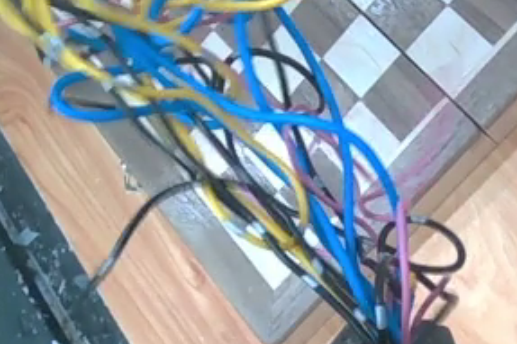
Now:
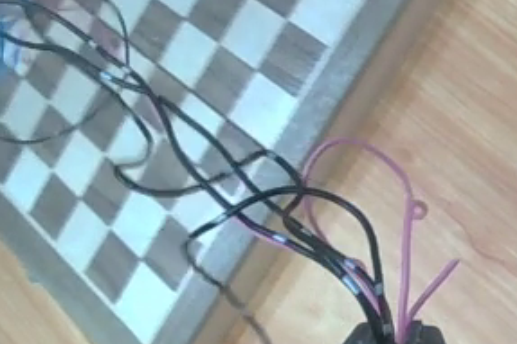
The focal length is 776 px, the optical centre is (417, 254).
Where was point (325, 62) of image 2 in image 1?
out of view
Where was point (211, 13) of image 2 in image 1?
out of view
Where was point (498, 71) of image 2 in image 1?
out of view
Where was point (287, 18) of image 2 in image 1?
out of view
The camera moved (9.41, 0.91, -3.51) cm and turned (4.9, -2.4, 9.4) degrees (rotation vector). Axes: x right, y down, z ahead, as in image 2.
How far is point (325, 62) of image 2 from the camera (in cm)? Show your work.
In image 1: out of view, so can't triangulate
Depth by eye ≈ 37.6 cm
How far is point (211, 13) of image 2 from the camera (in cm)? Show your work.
In image 1: out of view, so can't triangulate
Depth by eye ≈ 41.0 cm
